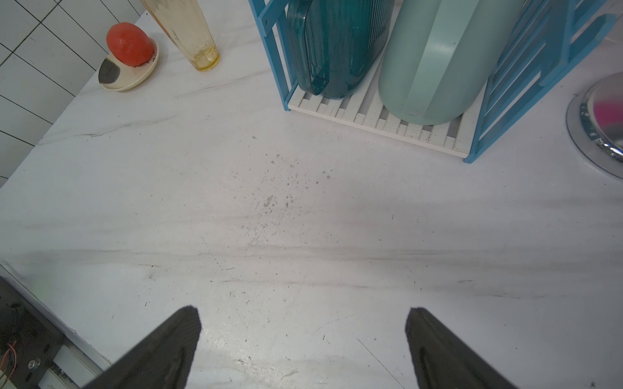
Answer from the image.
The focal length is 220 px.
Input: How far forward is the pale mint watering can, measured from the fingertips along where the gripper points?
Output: 154 mm forward.
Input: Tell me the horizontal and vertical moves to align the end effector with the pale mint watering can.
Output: Jog 117 mm to the right and 115 mm up.
